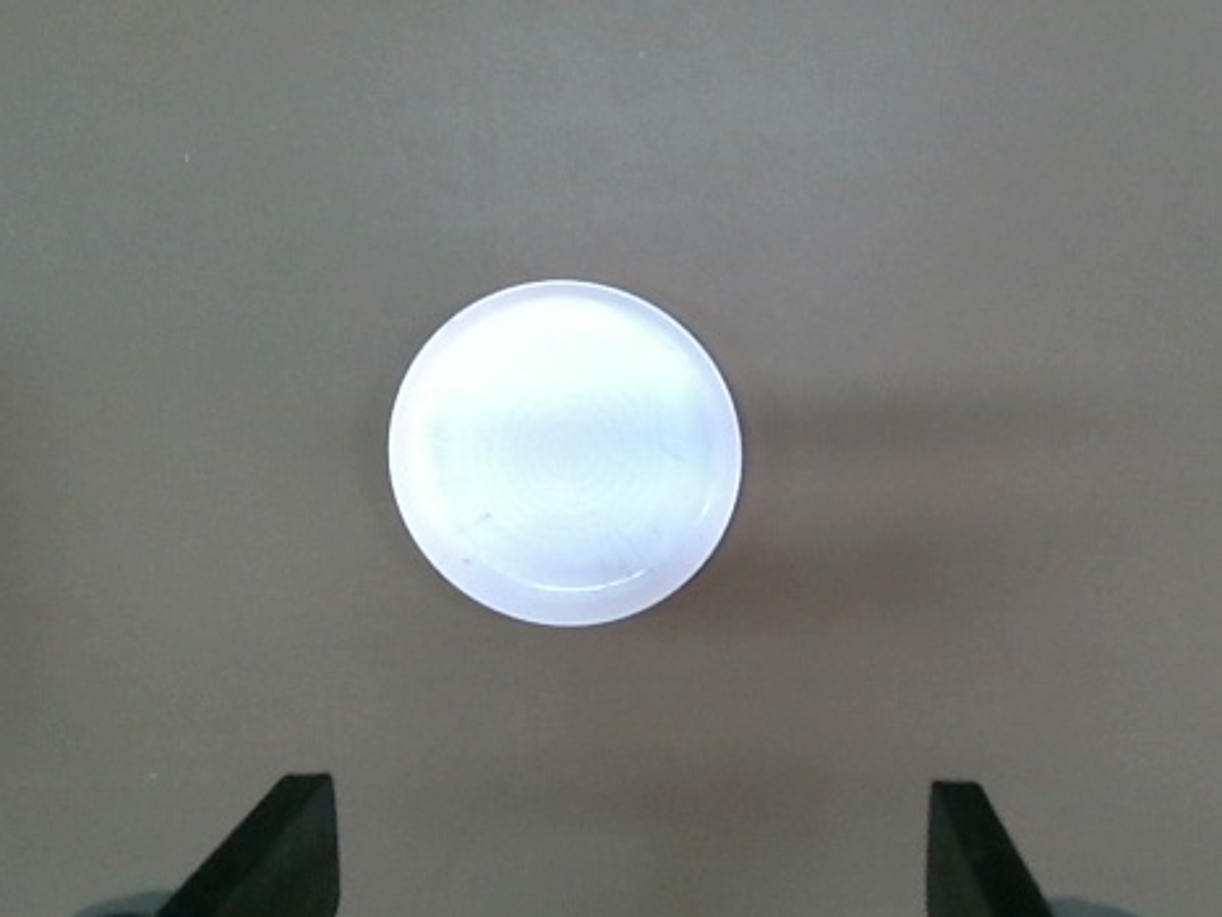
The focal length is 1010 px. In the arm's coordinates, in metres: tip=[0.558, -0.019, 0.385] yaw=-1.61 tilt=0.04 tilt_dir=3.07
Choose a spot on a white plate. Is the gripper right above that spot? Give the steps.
White plate: pixel (565, 445)
Spot straight below the gripper: (682, 436)
Error right in the picture: about -0.063 m
Error up in the picture: about -0.004 m
Picture right, in the arm's axes = (cos(yaw), sin(yaw)) = (cos(-1.61), sin(-1.61)) = (-0.039, -0.999)
Picture up, in the arm's axes = (-sin(yaw), cos(yaw)) = (0.999, -0.039)
Move = error right * picture right + error up * picture up = -0.063 * (-0.039, -0.999) + (-0.004) * (0.999, -0.039) = (-0.002, 0.063) m
Goal = tip + move = (0.558, -0.019) + (-0.002, 0.063) = (0.556, 0.044) m
Distance to move = sqrt((-0.002)^2 + 0.063^2) = 0.063 m
Lined up (within 0.02 m)? 0.063 >= 0.02, so no
